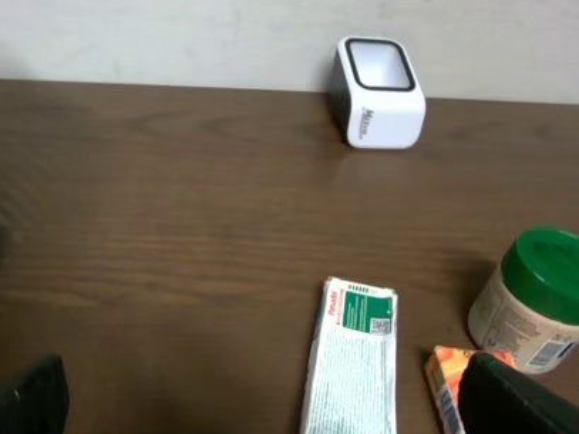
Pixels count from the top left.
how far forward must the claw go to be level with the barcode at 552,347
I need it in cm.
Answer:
16
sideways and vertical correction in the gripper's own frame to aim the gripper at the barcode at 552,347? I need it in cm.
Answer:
right 18 / down 13
